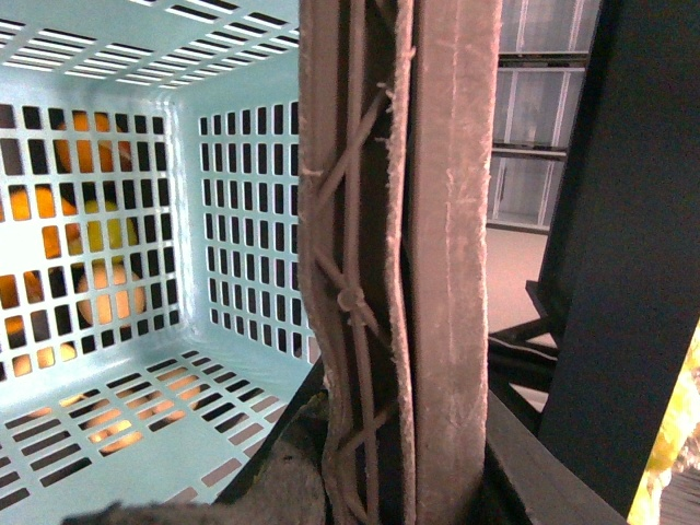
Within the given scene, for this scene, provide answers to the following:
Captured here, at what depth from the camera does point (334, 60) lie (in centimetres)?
7.3

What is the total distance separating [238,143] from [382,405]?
0.964 ft

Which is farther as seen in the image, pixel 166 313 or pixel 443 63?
pixel 166 313

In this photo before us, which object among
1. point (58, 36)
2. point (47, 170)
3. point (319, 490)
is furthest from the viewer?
point (47, 170)

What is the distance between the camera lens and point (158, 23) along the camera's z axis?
0.685ft

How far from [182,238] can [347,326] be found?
12.93 inches

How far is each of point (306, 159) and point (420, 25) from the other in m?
0.028

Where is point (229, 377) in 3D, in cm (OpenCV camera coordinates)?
(-9.5, 8.7, 34.6)

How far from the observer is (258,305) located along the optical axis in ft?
1.170

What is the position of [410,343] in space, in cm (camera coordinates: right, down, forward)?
(1.0, 1.3, 7.2)

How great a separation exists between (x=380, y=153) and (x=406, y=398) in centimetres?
4.1

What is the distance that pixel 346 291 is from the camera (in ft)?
0.244

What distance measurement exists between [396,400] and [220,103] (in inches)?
12.25

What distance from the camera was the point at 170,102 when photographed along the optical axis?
33.6 centimetres

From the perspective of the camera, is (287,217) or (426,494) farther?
(287,217)

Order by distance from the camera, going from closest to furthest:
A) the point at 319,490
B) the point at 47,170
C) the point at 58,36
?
1. the point at 319,490
2. the point at 58,36
3. the point at 47,170

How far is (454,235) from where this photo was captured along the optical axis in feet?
0.241

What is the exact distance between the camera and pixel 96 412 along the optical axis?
0.300 meters

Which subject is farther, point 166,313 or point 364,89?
point 166,313

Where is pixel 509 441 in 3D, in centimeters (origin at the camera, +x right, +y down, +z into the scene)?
(2.7, 2.9, 7.2)

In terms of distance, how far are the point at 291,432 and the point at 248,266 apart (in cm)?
32.3

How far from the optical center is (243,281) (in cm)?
36.1

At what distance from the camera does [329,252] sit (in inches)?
2.99
